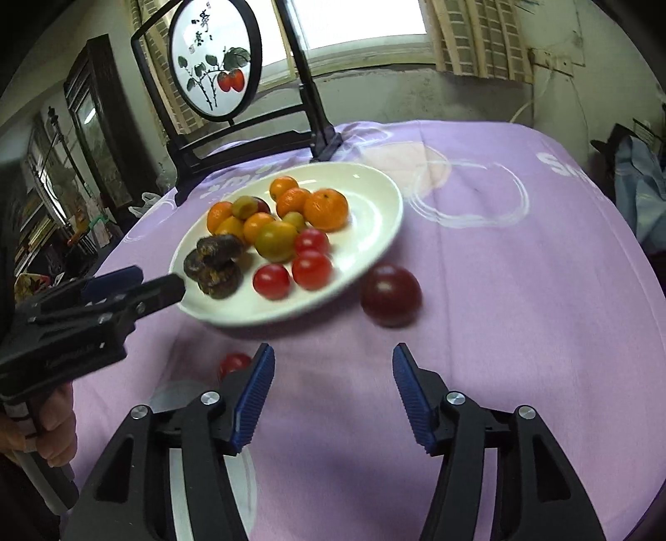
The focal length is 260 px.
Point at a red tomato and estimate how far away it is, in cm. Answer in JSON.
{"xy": [311, 269], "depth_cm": 19.2}
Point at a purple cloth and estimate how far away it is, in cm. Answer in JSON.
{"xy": [544, 308], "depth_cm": 14.2}
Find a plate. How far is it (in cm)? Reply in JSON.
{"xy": [373, 196], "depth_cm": 26.3}
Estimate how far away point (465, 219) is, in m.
0.220
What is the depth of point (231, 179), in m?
0.448
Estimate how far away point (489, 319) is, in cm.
15.5
